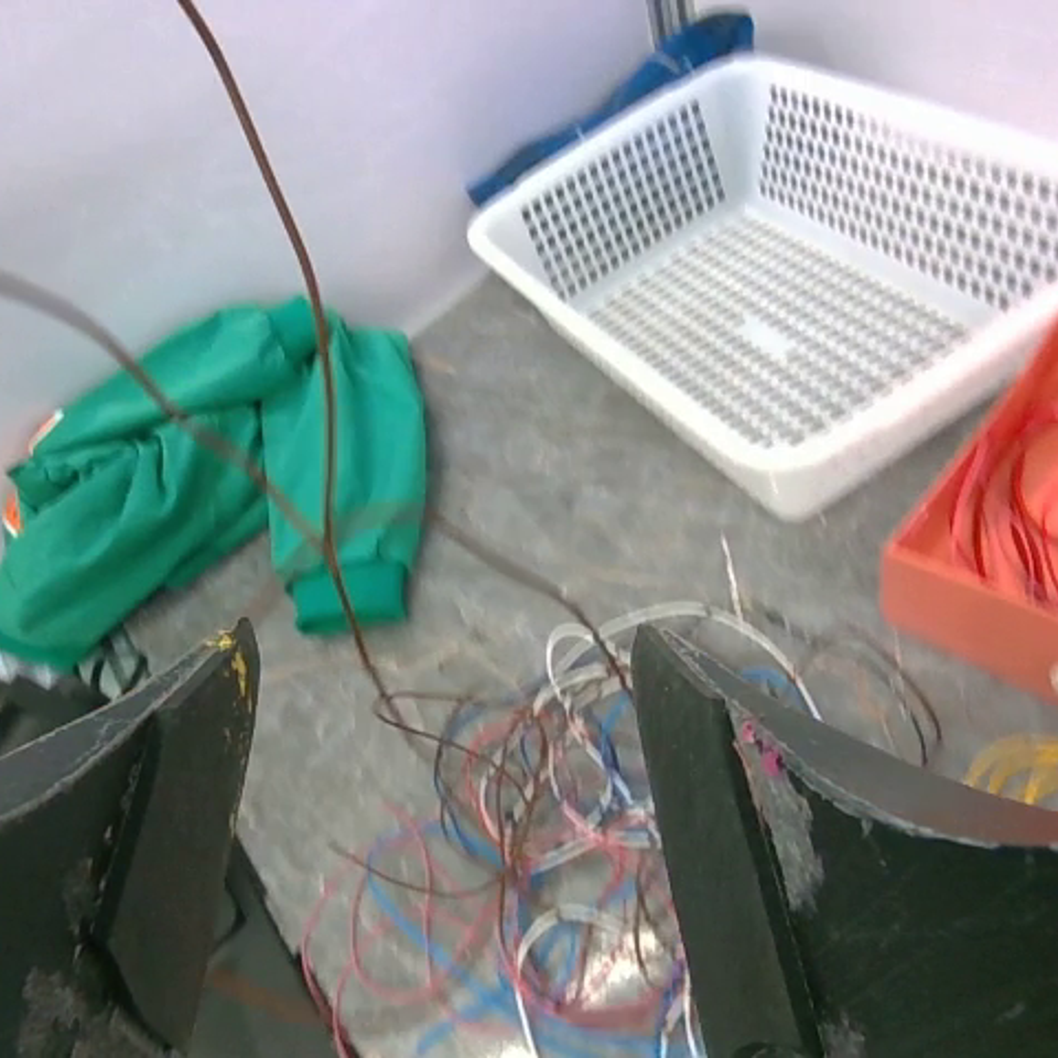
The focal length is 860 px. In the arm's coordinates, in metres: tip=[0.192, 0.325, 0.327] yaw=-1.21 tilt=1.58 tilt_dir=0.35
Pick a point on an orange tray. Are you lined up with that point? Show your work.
Orange tray: at (1050, 651)
Spot straight below the gripper: (694, 1023)
Gap right in the picture: about 0.183 m
Gap up in the picture: about 0.119 m
Picture right, in the arm's axes = (cos(yaw), sin(yaw)) = (cos(-1.21), sin(-1.21)) = (0.353, -0.936)
Picture up, in the arm's axes = (-sin(yaw), cos(yaw)) = (0.936, 0.353)
Move = gap right * picture right + gap up * picture up = 0.183 * (0.353, -0.936) + 0.119 * (0.936, 0.353) = (0.176, -0.129) m
New position = tip + move = (0.192, 0.325) + (0.176, -0.129) = (0.368, 0.196) m
Distance to move = sqrt(0.176^2 + (-0.129)^2) = 0.218 m
Lined up (within 0.02 m)? 0.218 >= 0.02, so no
